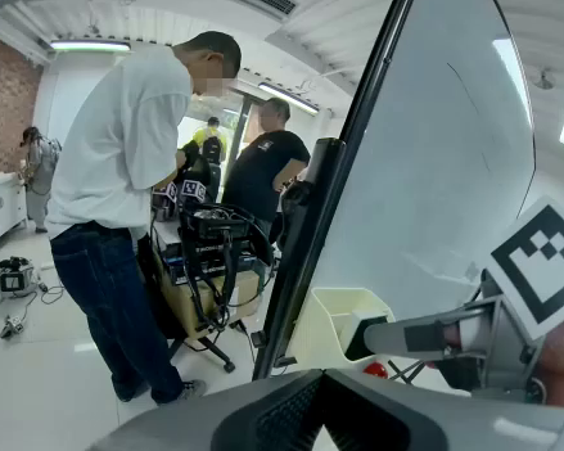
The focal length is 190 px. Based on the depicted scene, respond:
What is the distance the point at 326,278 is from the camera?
0.823 ft

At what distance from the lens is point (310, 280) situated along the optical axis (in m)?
0.234

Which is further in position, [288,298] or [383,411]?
[288,298]

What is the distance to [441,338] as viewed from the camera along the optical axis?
0.084 m

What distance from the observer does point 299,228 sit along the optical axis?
20.8 cm

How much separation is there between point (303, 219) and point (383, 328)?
133mm

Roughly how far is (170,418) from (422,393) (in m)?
0.092

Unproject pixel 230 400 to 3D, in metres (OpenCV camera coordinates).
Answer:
(-0.022, 0.064, 0.055)

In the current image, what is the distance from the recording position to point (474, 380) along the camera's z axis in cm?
7.8

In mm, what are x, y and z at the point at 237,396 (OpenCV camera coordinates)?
(-20, 65, 58)

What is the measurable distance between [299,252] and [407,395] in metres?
0.172

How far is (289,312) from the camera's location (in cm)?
23.4

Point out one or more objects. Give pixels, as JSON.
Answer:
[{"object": "white shirt", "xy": [125, 143]}]

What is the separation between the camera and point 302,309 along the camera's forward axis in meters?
0.244

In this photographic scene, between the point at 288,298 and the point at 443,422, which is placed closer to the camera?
the point at 443,422

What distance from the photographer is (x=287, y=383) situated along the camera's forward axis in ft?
0.227

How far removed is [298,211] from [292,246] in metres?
0.039
